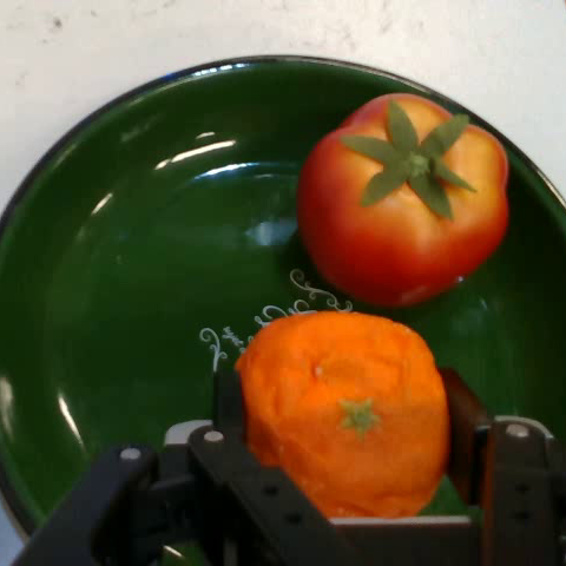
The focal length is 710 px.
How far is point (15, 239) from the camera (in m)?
0.264
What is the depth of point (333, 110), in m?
0.297
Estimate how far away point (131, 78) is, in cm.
32.3
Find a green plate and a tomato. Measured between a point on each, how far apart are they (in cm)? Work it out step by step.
Green plate: pixel (122, 305), depth ~ 28.0 cm
Tomato: pixel (402, 198), depth ~ 23.2 cm
Difference in the image plane ~ 10.3 cm
Depth difference = 28.0 - 23.2 = 4.8 cm
Total distance = sqrt(difference in the image plane**2 + depth difference**2) = sqrt(10.3**2 + 4.8**2) = 11.4 cm
